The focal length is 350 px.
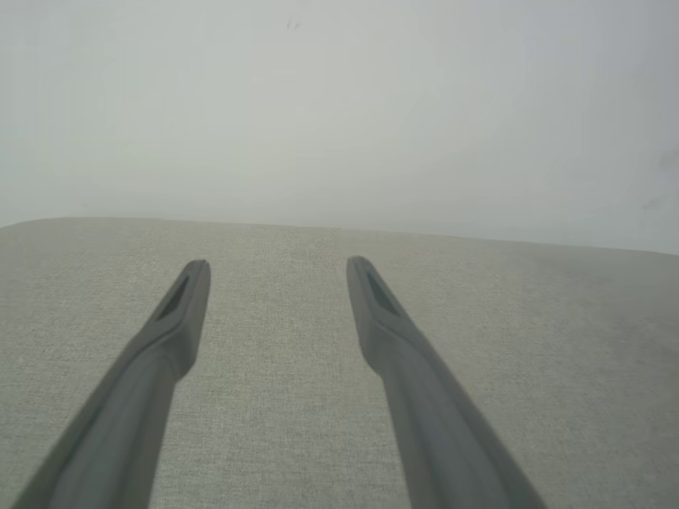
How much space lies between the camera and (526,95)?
60.5 cm

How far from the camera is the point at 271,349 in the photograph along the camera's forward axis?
28.0 cm

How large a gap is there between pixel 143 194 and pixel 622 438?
0.716 m

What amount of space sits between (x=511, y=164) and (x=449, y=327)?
460 mm

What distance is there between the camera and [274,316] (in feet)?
1.028

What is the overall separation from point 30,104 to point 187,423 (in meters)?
0.629

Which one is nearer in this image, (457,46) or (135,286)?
(135,286)

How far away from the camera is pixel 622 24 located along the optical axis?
0.566 metres

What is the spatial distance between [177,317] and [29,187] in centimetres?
76.8

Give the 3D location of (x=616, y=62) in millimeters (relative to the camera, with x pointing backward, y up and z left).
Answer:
(-595, 315, -453)

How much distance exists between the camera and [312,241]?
452 millimetres

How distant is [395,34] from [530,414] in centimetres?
52.3

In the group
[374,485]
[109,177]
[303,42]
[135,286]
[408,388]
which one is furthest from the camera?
[109,177]

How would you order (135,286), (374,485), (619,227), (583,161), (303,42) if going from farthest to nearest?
(619,227) > (583,161) > (303,42) > (135,286) > (374,485)

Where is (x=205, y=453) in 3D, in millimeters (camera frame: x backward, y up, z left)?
(-206, -122, 82)

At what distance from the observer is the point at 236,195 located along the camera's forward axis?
63.5 cm

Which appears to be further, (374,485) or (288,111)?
(288,111)

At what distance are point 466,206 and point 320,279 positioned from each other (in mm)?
443

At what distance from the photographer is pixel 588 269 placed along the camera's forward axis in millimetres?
478

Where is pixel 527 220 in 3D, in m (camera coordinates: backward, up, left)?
(-0.741, 0.070, -0.374)

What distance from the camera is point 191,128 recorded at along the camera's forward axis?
0.561m

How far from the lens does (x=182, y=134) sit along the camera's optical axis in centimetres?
56.5

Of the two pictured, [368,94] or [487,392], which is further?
[368,94]
